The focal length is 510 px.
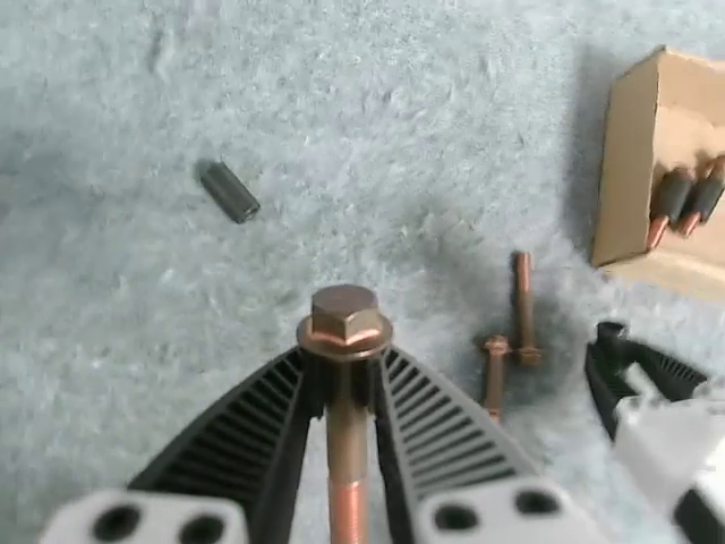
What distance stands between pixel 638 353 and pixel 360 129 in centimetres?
21.2

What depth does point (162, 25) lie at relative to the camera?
31.9cm

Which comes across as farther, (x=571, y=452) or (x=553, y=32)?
(x=553, y=32)

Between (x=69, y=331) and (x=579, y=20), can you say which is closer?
(x=69, y=331)

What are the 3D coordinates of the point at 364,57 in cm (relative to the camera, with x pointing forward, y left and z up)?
(34.2, -0.2, 14.3)

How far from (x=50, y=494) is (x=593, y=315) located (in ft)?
1.079

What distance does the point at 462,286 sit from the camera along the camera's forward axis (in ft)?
1.057

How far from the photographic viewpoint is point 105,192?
29.3 cm

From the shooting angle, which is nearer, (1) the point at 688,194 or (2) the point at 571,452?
(2) the point at 571,452

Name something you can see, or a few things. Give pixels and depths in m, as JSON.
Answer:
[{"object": "copper bolt", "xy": [346, 321], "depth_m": 0.102}]

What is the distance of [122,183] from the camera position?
295 mm

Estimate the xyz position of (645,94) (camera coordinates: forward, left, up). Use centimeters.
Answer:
(34.6, -19.1, 12.0)

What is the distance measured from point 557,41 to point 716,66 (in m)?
0.104

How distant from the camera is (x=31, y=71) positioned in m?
0.297

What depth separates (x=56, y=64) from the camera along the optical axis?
30.1cm

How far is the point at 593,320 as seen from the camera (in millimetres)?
334

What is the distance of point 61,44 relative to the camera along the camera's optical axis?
0.304 m

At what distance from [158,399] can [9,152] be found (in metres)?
0.162
